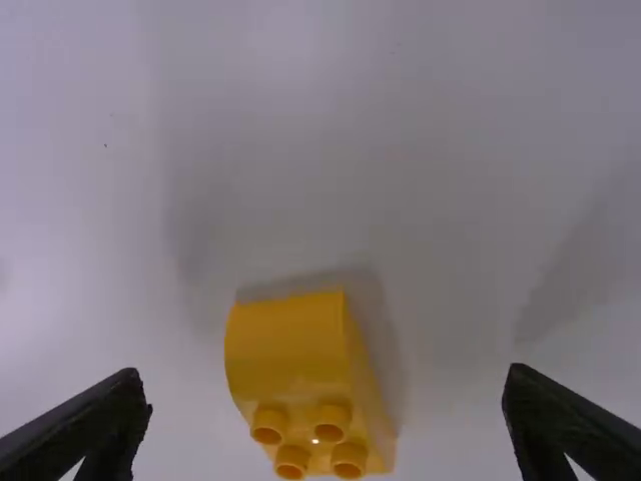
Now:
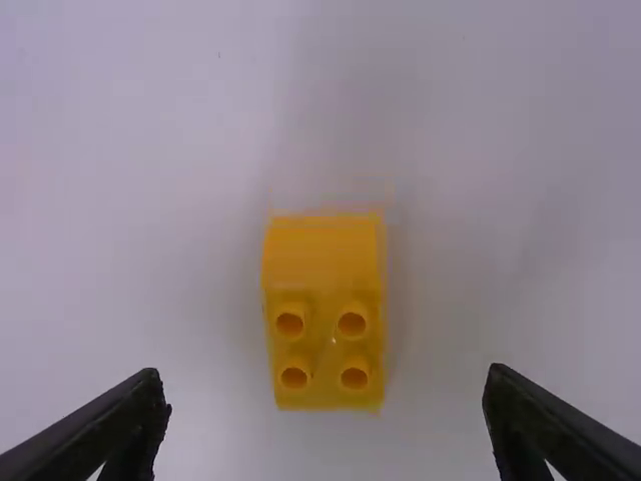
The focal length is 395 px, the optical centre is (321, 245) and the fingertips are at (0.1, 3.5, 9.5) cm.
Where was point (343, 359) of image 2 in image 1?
[331, 455]
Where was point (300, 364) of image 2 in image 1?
[291, 462]
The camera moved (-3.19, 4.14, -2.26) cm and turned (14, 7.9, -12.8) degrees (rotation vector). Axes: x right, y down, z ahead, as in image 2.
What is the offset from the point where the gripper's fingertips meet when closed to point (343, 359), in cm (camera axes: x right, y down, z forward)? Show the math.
Same point in image 1: (331, 455)
Lens distortion: small
Corrected for the turn = (331, 455) rotated by (-14, -7.9, 12.8) degrees = (204, 594)
Parallax in y = 594 - 359 = 235 px
Pixels from centre = 594 - 245 = 349 px
Depth = (focal length × move down - pixels from centre × move ahead) / parallax = (395 × 4.14 - 349 × (-2.26)) / 235 = (1635.3 - (-788.74)) / 235 = 2424.04 / 235 = 10.3 cm
Right of the camera = (x - centre x) × depth / focal length = (343 - 321) × 10.3 / 395 = 0.6 cm
Down from the camera = (y - centre y) × depth / focal length = (359 - 245) × 10.3 / 395 = 3.0 cm
From the fingertips = (right, down, depth) - fingertips = (0.6, 3.0, 10.3) - (0.1, 3.5, 9.5) = (0.5, -0.5, 0.8) cm
Between the fingers? maybe
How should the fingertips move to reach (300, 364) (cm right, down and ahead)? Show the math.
Same point in image 1: (291, 462)
Lens distortion: small
Corrected for the turn = (291, 462) rotated by (-14, -7.9, 12.8) degrees = (153, 597)
Parallax in y = 597 - 364 = 233 px
Pixels from centre = 597 - 245 = 352 px
Depth = (focal length × move down - pixels from centre × move ahead) / parallax = (395 × 4.14 - 352 × (-2.26)) / 233 = (1635.3 - (-795.52)) / 233 = 2430.82 / 233 = 10.4 cm
Right of the camera = (x - centre x) × depth / focal length = (300 - 321) × 10.4 / 395 = -0.6 cm
Down from the camera = (y - centre y) × depth / focal length = (364 - 245) × 10.4 / 395 = 3.1 cm
From the fingertips = (right, down, depth) - fingertips = (-0.6, 3.1, 10.4) - (0.1, 3.5, 9.5) = (-0.7, -0.4, 0.9) cm
Between the fingers? maybe
